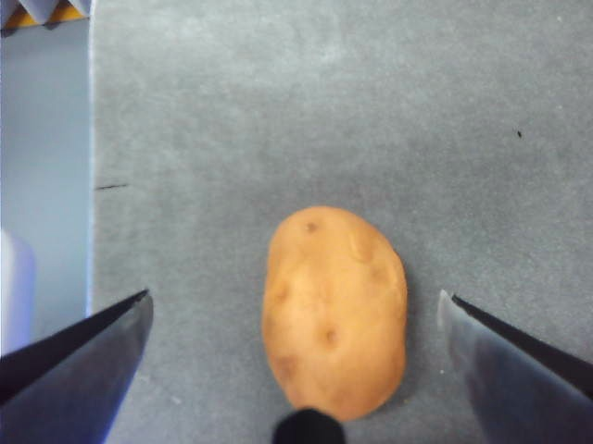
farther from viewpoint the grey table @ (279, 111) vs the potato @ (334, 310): The grey table.
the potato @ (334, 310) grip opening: 0.06 m.
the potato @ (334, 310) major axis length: 0.08 m.
